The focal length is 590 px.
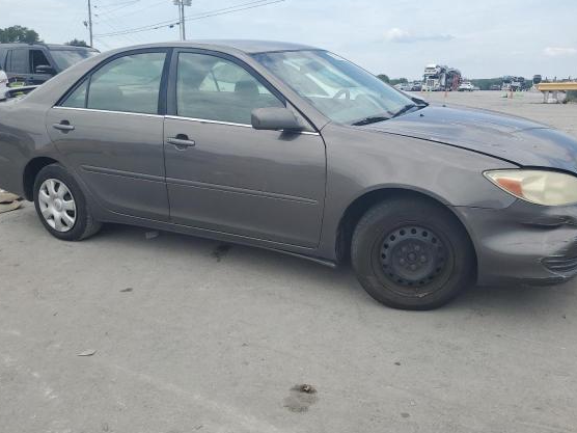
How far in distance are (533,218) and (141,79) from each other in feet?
9.43

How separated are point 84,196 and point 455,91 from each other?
52208 mm

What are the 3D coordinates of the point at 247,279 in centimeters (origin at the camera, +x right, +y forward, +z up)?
(-28, 405, -43)

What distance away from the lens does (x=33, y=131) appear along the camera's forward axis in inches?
189

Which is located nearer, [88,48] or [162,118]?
[162,118]

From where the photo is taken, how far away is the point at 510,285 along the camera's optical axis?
10.6 ft

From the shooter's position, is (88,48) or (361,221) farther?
(88,48)

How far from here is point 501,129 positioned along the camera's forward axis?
3.66m

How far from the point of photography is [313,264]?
431 centimetres

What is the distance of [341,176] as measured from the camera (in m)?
3.48

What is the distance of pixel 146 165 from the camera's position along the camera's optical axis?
4.25 m

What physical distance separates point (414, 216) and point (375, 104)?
114 centimetres

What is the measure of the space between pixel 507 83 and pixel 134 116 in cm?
6295

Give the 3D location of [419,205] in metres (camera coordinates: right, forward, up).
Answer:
(0.74, 3.32, 0.06)

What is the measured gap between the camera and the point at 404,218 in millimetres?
3348

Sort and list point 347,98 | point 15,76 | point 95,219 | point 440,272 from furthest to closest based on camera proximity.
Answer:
point 15,76
point 95,219
point 347,98
point 440,272

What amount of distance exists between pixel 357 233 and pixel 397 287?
39cm

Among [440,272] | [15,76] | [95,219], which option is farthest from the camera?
[15,76]

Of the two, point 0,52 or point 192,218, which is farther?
point 0,52

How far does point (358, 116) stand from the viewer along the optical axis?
381 cm

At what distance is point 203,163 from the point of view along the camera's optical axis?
396cm

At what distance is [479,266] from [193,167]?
1.96m

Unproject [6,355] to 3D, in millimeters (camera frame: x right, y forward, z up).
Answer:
(-1465, 3128, -723)
